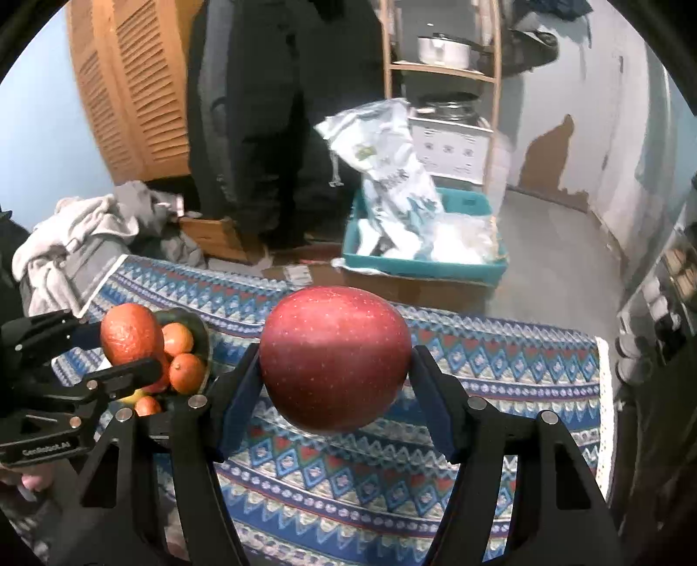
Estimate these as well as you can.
> Would you say the red apple at pixel (334, 358) or the orange at pixel (131, 334) is farther from the camera?
The orange
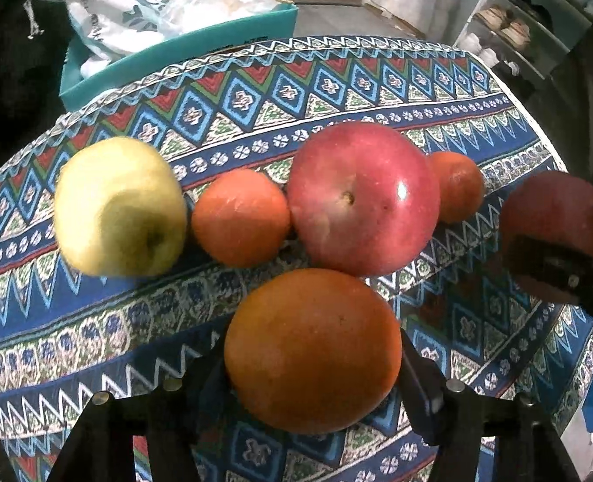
> Would you say the bench at pixel (467, 99) or the bright red apple at pixel (362, 199) is farther from the camera?
The bench
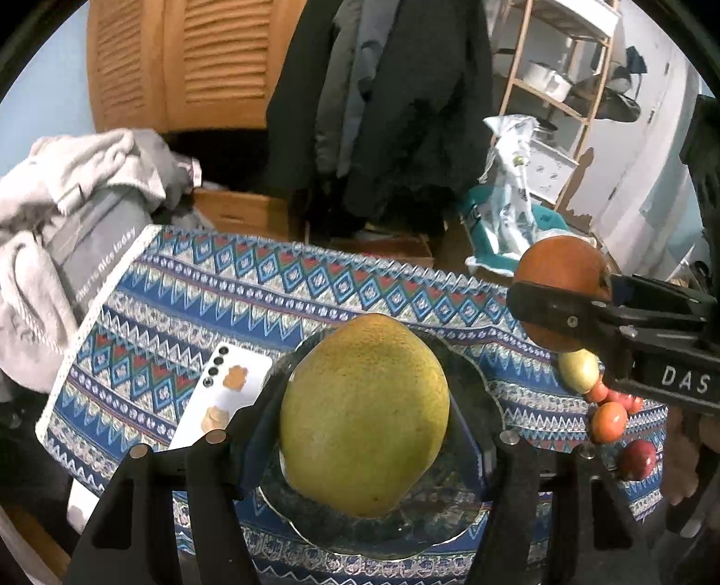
> Would you say pixel (327, 349) or the table at pixel (187, 290) is farther from the camera?
The table at pixel (187, 290)
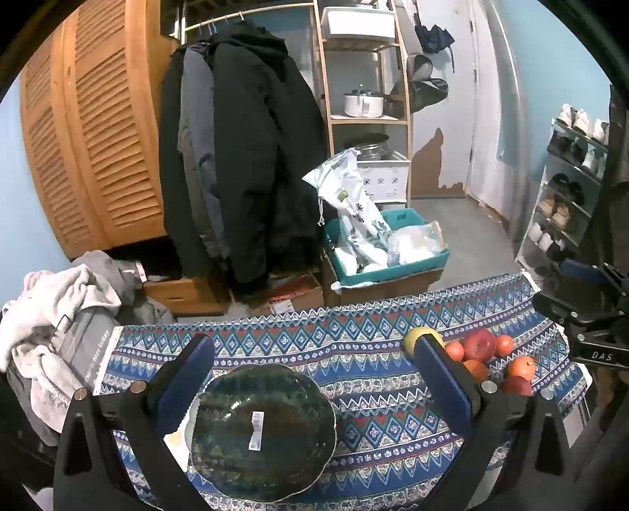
> Would you say pixel (385, 294) or the patterned tablecloth at pixel (354, 393) is farther from the camera?
Pixel (385, 294)
